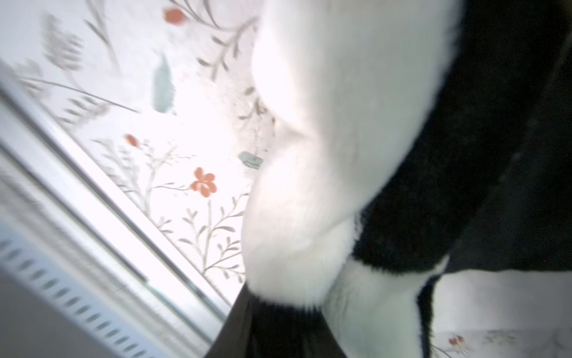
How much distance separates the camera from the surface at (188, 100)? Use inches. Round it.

The surface at (188, 100) sits about 5 inches away.

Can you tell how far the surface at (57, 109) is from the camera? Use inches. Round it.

That's 5 inches.

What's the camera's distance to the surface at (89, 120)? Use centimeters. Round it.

Close to 12 centimeters.

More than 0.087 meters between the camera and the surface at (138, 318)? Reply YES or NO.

YES

